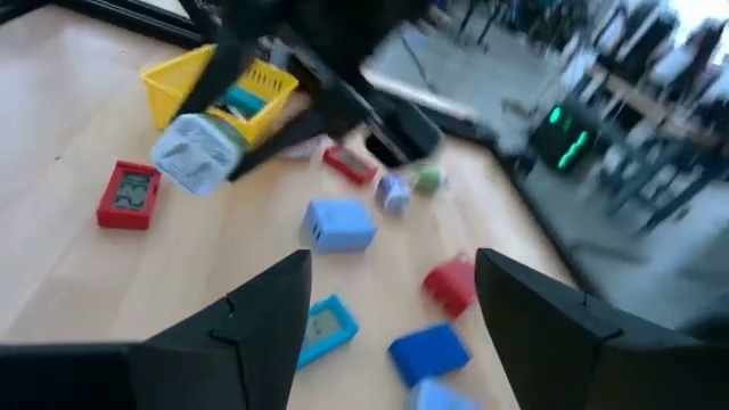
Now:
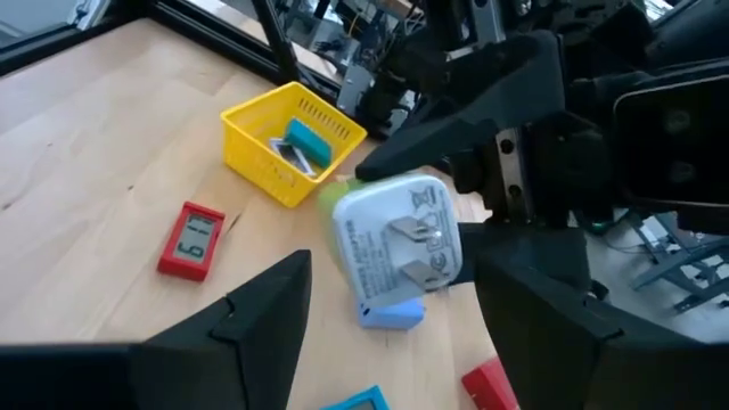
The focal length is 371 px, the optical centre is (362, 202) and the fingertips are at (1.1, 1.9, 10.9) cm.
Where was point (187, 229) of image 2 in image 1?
[123, 185]
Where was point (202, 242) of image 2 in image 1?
[140, 194]
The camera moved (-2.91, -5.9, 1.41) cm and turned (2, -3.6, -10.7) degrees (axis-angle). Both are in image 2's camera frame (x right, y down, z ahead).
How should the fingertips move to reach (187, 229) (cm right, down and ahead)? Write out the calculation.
In image 1: (123, 185)
Lens distortion: small
Without the rotation = (123, 185) rotated by (-2, 3.6, 10.7) degrees = (161, 158)
Disparity in y = 158 − 229 = -71 px
Pixels from centre = 158 − 202 = -44 px
Depth = (focal length × move down − pixels from centre × move ahead) / disparity = (371 × (-5.9) − (-44) × 1.41) / (-71) = (-2188.9 − (-62.04)) / (-71) = -2126.86 / (-71) = 30.0 cm
Right of the camera = (x − centre x) × depth / focal length = (187 − 362) × 30.0 / 371 = -14.2 cm
Down from the camera = (y − centre y) × depth / focal length = (229 − 202) × 30.0 / 371 = 2.2 cm
Offset = (right, down, depth) − fingertips = (-14.2, 2.2, 30.0) − (1.1, 1.9, 10.9) = (-15.3, 0.3, 19.1) cm
Between the fingers? no
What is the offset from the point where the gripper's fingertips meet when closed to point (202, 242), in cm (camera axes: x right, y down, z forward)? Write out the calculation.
In image 1: (140, 194)
Lens distortion: small
Without the rotation = (140, 194) rotated by (-2, 3.6, 10.7) degrees = (175, 169)
Disparity in y = 169 − 242 = -73 px
Pixels from centre = 169 − 202 = -33 px
Depth = (focal length × move down − pixels from centre × move ahead) / disparity = (371 × (-5.9) − (-33) × 1.41) / (-73) = (-2188.9 − (-46.53)) / (-73) = -2142.37 / (-73) = 29.3 cm
Right of the camera = (x − centre x) × depth / focal length = (202 − 362) × 29.3 / 371 = -12.6 cm
Down from the camera = (y − centre y) × depth / focal length = (242 − 202) × 29.3 / 371 = 3.2 cm
Offset = (right, down, depth) − fingertips = (-12.6, 3.2, 29.3) − (1.1, 1.9, 10.9) = (-13.7, 1.3, 18.4) cm
Between the fingers? no
